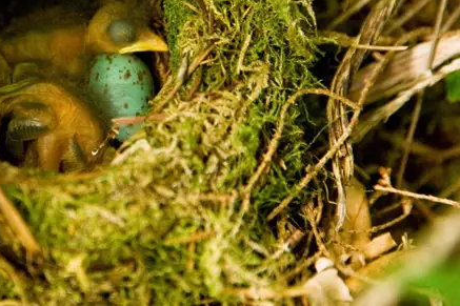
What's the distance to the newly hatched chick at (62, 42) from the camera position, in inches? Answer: 13.5 inches
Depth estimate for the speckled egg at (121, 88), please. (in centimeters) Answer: 32.2 centimeters
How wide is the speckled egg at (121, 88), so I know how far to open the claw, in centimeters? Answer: 2.0 centimeters
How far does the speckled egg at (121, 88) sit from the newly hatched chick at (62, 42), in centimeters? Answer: 3.3 centimeters
